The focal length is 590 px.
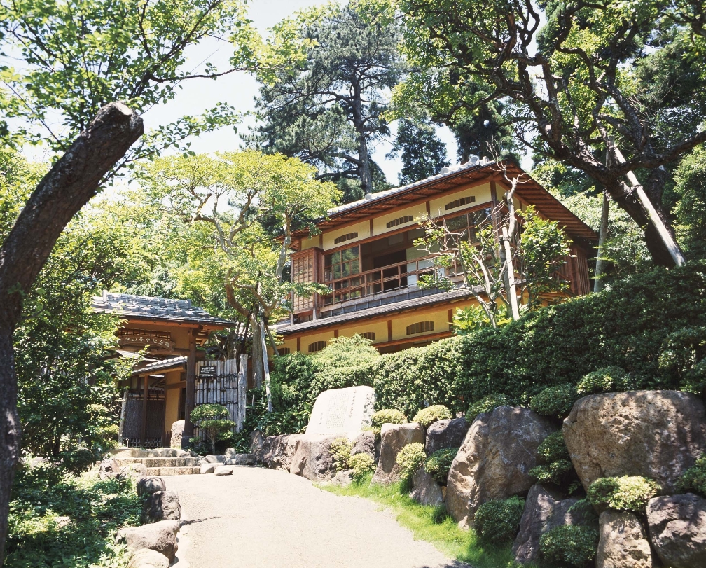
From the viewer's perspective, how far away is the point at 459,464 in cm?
788

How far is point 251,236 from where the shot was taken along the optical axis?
19.1 metres

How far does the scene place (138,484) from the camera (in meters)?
9.53

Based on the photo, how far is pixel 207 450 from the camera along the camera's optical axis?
15076 mm

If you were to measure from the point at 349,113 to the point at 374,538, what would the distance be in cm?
2911

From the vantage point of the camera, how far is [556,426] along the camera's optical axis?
25.1 feet

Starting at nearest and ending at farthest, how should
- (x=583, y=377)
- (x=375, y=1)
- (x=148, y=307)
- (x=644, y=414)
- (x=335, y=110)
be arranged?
(x=644, y=414)
(x=583, y=377)
(x=375, y=1)
(x=148, y=307)
(x=335, y=110)

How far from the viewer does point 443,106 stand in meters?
10.8

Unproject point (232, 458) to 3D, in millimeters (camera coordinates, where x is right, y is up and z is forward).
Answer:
(-2875, -4153, 13898)

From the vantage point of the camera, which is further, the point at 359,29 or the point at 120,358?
the point at 359,29

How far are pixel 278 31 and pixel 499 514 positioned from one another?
7.63 metres

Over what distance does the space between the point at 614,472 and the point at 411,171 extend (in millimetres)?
27124

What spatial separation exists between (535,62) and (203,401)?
1247 cm

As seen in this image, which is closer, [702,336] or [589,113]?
[702,336]

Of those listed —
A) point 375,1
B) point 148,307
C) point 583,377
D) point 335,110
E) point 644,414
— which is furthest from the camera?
point 335,110

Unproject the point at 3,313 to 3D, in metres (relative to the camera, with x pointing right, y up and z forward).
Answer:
(-2.71, -0.23, 4.57)

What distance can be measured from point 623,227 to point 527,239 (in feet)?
30.7

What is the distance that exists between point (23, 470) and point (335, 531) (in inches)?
156

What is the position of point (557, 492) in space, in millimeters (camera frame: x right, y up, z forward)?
(2429, -2475, 6904)

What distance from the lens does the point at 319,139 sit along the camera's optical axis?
100ft

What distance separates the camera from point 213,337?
1882cm

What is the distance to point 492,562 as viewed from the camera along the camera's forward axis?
660 centimetres

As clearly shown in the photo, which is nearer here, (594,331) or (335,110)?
(594,331)
